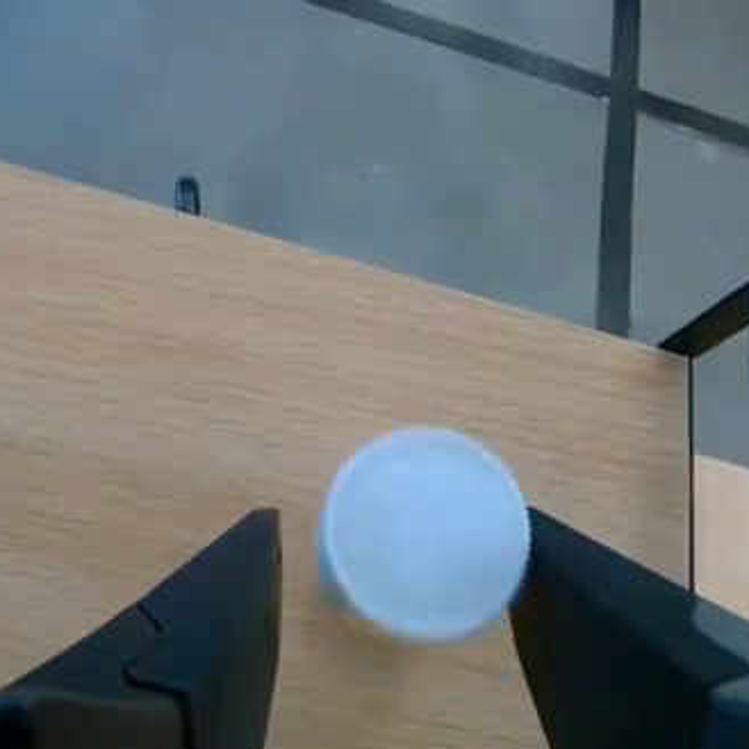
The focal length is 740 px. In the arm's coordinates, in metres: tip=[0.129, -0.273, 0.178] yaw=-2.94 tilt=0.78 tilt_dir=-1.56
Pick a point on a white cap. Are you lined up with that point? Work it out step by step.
White cap: at (422, 524)
Where the gripper would land if lowered vertically: (404, 536)
Gap right in the image ≈ -0.005 m, ignoring height (the point only appears right of the landing spot because of the viewpoint)
Gap up in the image ≈ -0.004 m
Image right, in the arm's axes = (cos(yaw), sin(yaw)) = (cos(-2.94), sin(-2.94)) = (-0.980, -0.200)
Image up, in the arm's axes = (-sin(yaw), cos(yaw)) = (0.200, -0.980)
Move = gap right * image right + gap up * image up = -0.005 * (-0.980, -0.200) + (-0.004) * (0.200, -0.980) = (0.004, 0.005) m
Target = tip + move = (0.129, -0.273) + (0.004, 0.005) = (0.133, -0.268) m
Distance to move = sqrt(0.004^2 + 0.005^2) = 0.006 m
Lined up (within 0.02 m)? 0.006 < 0.02, so yes
